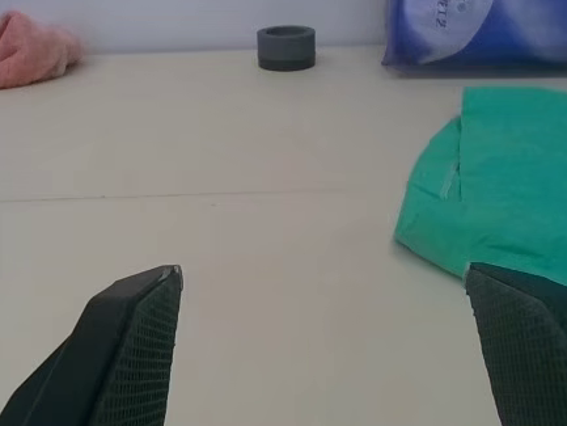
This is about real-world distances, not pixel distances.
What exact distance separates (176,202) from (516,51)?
0.373m

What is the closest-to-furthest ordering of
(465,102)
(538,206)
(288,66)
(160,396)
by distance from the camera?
(160,396) < (538,206) < (465,102) < (288,66)

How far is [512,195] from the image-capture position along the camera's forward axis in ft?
0.890

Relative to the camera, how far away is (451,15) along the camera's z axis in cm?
49.1

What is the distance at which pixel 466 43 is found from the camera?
1.615 ft

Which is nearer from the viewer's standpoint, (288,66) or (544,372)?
(544,372)

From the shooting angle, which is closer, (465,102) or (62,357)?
(62,357)

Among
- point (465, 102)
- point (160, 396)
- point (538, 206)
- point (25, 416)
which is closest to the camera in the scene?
point (25, 416)

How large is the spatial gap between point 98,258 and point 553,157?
266 mm

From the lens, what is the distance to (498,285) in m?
0.085

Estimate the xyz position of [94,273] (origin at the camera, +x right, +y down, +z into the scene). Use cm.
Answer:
(-8.5, 2.7, 23.2)

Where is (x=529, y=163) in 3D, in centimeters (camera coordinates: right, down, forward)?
(14.6, -2.9, 30.8)

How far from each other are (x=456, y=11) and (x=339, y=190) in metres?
0.291

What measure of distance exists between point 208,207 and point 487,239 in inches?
5.63

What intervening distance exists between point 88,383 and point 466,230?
8.15 inches

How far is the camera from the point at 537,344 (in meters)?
0.074

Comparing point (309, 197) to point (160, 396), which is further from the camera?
point (309, 197)

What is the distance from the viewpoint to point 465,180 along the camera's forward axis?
0.960 feet

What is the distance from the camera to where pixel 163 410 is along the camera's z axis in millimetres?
86

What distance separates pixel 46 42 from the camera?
0.556 metres

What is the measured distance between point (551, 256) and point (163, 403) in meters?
0.196

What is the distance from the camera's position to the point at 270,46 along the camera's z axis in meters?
0.560

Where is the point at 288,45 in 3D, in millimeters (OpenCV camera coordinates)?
(6, -175, 551)
